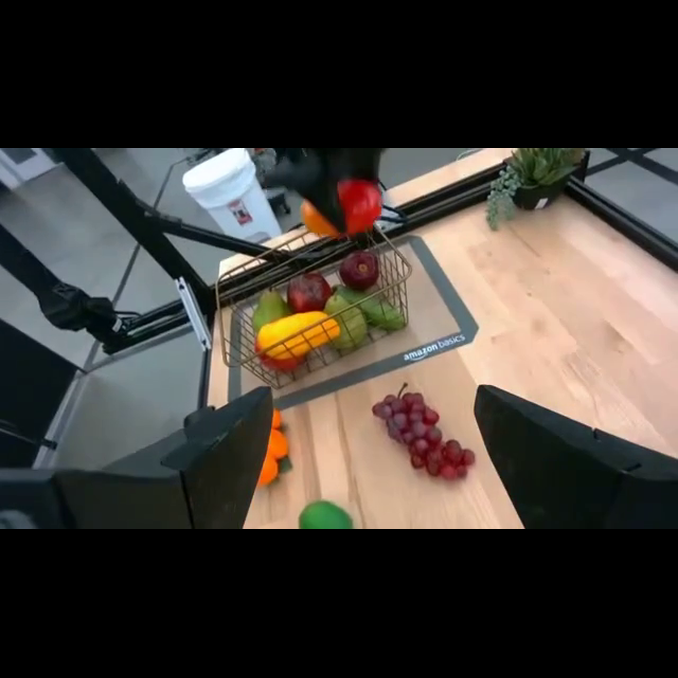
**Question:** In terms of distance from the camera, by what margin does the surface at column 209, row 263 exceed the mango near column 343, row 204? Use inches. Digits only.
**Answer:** 85.9

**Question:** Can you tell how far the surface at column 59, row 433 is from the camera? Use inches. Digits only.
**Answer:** 77.0

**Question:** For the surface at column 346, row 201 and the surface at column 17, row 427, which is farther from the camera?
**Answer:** surface at column 17, row 427

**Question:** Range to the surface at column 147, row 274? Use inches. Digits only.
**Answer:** 106.9

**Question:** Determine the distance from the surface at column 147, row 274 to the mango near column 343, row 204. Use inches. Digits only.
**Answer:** 111.2

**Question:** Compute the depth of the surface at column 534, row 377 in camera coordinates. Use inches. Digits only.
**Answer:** 16.9

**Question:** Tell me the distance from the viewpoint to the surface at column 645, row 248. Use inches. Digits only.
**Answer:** 19.0

